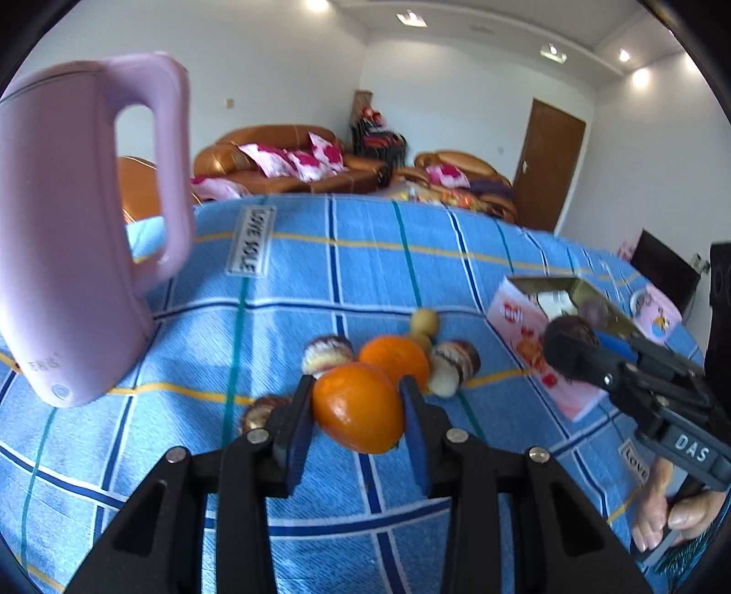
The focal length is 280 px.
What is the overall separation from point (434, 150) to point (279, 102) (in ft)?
7.69

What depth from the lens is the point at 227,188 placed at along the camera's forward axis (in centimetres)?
111.0

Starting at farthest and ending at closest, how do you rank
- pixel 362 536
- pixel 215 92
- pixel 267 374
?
pixel 215 92, pixel 267 374, pixel 362 536

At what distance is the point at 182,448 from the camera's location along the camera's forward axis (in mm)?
66

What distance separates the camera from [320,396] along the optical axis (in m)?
0.10

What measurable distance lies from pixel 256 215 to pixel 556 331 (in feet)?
0.90

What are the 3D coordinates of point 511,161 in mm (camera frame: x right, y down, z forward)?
(2227, -2197, 3168)

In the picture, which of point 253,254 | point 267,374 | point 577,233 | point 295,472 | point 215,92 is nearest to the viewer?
point 295,472

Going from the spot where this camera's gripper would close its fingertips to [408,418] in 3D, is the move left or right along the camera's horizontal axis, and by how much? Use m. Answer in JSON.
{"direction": "right", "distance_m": 0.019}

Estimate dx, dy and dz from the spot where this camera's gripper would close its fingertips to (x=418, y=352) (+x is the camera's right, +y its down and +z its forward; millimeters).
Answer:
(38, -10, 38)

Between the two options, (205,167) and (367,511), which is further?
(205,167)

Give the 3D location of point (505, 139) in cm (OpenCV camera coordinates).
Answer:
(213.5, -249.2, 302.5)

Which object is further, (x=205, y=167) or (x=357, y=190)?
(x=357, y=190)

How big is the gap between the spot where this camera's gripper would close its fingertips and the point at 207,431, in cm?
9.0

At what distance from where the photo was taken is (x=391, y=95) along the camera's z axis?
10.737 ft

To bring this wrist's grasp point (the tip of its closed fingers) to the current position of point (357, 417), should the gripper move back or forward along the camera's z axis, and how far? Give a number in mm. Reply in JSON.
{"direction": "back", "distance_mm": 35}

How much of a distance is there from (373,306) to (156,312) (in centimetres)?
19.3

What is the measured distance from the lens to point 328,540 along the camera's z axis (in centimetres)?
9.9

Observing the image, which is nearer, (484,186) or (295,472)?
(295,472)

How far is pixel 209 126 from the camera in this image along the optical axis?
172.1 cm

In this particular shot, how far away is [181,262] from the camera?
16.6 centimetres

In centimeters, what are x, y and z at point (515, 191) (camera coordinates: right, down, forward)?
(233.0, -178.8, 335.8)

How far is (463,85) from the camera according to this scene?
281.7 cm

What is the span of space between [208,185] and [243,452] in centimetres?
134.3

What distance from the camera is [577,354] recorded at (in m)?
0.10

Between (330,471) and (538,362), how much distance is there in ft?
0.63

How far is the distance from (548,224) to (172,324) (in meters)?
4.63
